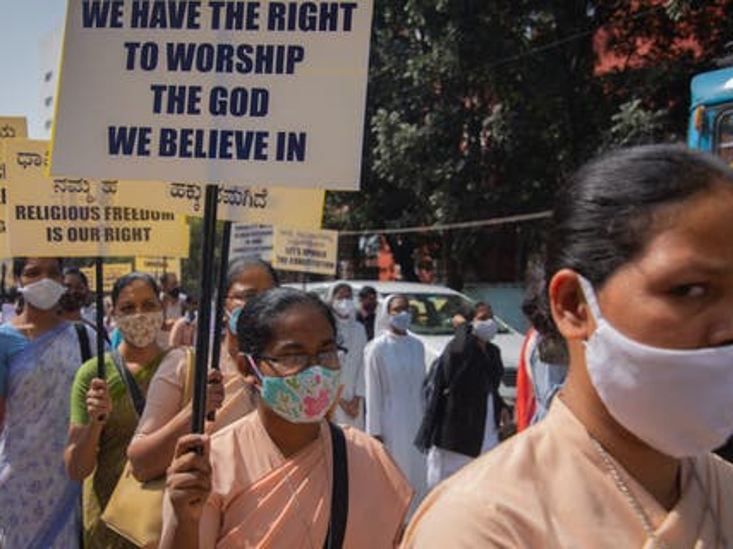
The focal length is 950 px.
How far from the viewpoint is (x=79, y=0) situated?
286 cm

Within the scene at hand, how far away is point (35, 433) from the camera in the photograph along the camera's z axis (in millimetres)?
4337

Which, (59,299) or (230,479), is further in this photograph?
(59,299)

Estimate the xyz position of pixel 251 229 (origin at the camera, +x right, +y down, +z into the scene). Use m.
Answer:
(-1.27, -0.50, 10.45)

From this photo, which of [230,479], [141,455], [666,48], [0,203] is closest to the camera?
[230,479]

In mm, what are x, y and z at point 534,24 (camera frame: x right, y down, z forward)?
(3389, -5032, 19044)

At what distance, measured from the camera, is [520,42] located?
1884 centimetres

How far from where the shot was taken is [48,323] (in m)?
4.65

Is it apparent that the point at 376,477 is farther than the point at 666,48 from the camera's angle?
No

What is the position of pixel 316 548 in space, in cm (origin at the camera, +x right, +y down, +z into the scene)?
(-14, 74, 257)

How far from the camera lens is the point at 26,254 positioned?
4771mm

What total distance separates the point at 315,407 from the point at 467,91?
18.0m

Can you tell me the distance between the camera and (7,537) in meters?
4.29

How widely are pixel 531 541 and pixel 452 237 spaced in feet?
70.4

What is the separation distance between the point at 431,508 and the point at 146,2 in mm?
2011

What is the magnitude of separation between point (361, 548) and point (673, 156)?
1.58 meters

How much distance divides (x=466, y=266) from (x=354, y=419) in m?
17.2

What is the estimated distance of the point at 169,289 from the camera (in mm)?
12229

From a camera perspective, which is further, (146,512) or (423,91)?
(423,91)

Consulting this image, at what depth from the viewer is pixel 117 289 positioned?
449 centimetres

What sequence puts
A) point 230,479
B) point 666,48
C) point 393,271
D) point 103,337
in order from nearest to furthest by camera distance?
1. point 230,479
2. point 103,337
3. point 666,48
4. point 393,271

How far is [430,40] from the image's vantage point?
1962cm

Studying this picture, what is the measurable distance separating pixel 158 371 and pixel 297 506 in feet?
3.79
